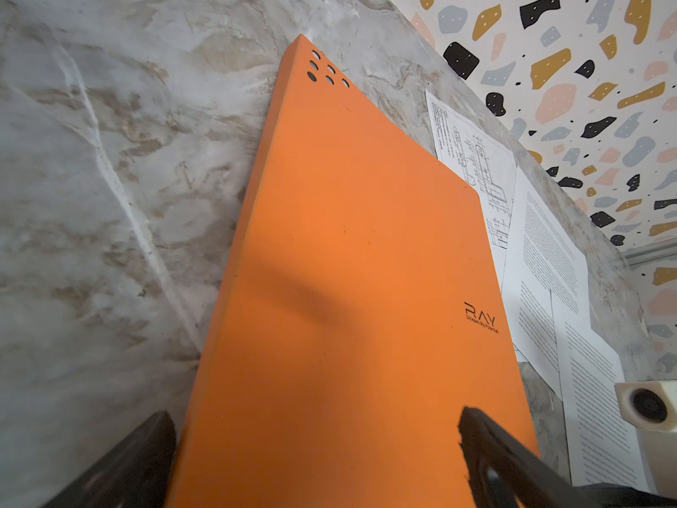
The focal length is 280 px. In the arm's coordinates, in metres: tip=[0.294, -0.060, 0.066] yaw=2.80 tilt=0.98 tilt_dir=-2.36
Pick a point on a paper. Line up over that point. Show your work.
Paper: at (546, 265)
Going straight down, the gripper lands at: (299, 426)
Offset right in the image ~ 0.417 m
Offset up in the image ~ 0.160 m
Image right, in the arm's axes = (cos(yaw), sin(yaw)) = (cos(2.80), sin(2.80)) = (-0.942, 0.335)
Image up, in the arm's axes = (-sin(yaw), cos(yaw)) = (-0.335, -0.942)
Move = offset right * image right + offset up * image up = 0.417 * (-0.942, 0.335) + 0.160 * (-0.335, -0.942) = (-0.446, -0.011) m
New position = tip + move = (0.294, -0.060) + (-0.446, -0.011) = (-0.152, -0.071) m
Distance to move = sqrt((-0.446)**2 + (-0.011)**2) = 0.446 m
Already lined up (within 0.02 m)? 0.446 >= 0.02, so no
